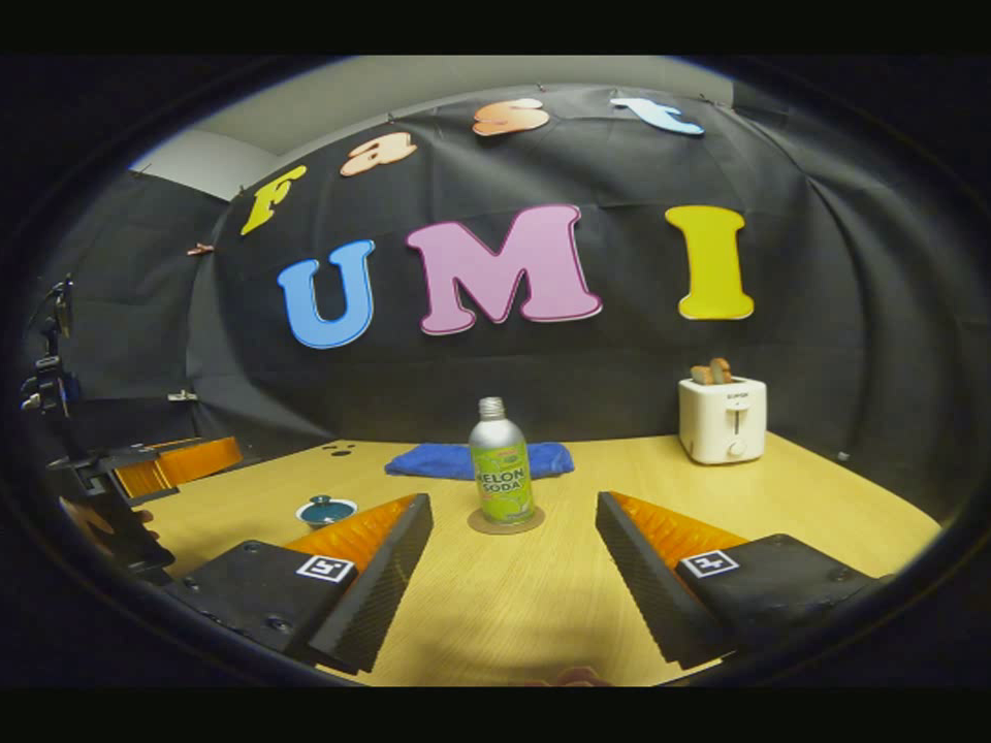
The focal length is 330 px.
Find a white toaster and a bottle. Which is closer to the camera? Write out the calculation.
White toaster: pixel (721, 409), depth ≈ 42.6 cm
Bottle: pixel (501, 462), depth ≈ 35.4 cm
Depths: 35.4 < 42.6
Closer: bottle
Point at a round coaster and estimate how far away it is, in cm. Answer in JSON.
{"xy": [478, 522], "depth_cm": 39.0}
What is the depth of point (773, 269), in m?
0.468
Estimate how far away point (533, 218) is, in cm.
56.3
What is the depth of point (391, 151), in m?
0.575
